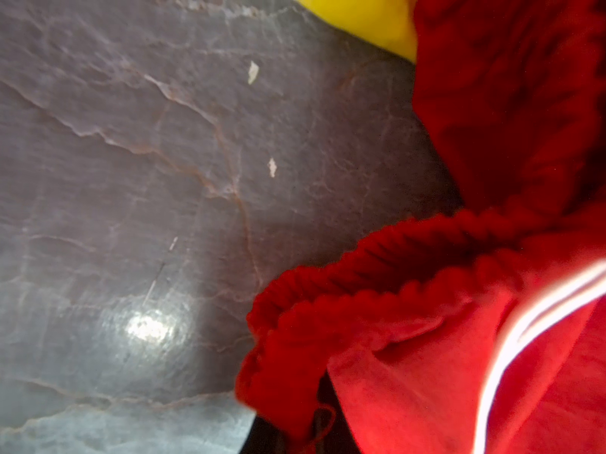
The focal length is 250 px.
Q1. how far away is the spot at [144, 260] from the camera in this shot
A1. 84mm

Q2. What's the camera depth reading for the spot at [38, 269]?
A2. 78mm

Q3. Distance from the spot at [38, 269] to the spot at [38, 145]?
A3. 36mm

